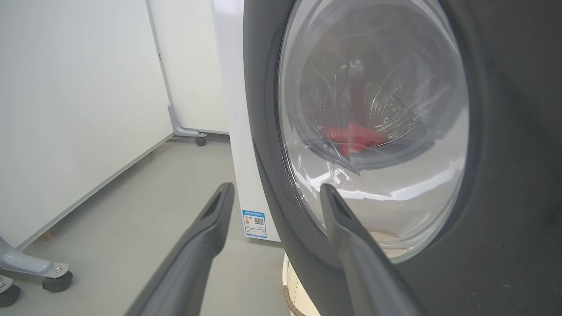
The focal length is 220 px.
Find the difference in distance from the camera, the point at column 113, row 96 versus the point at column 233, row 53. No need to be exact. 42 cm
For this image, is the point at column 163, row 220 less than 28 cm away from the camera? no
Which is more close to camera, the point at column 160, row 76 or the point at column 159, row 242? the point at column 159, row 242
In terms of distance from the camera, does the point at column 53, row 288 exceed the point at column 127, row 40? no
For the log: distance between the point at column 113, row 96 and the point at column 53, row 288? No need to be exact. 68 cm
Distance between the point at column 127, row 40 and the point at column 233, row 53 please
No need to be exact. 75 cm
